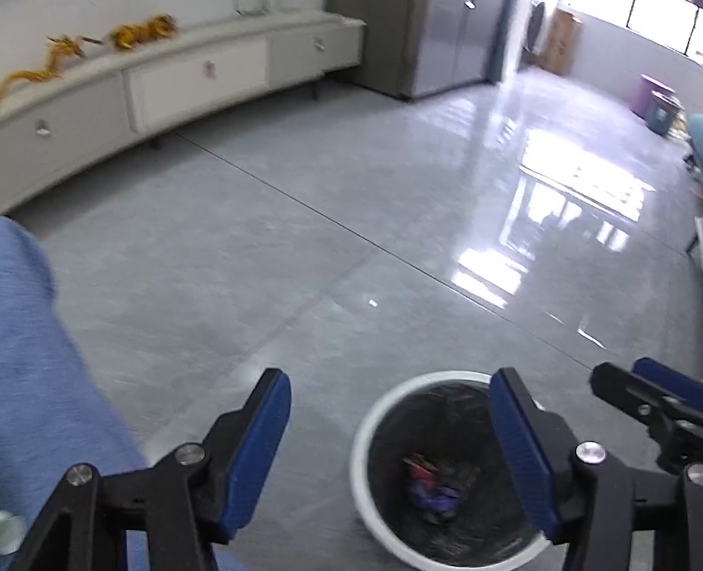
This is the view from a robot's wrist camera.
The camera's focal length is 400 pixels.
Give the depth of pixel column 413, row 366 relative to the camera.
78cm

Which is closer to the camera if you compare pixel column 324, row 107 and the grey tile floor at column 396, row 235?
the grey tile floor at column 396, row 235

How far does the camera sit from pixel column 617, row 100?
281cm

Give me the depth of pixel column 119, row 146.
113cm

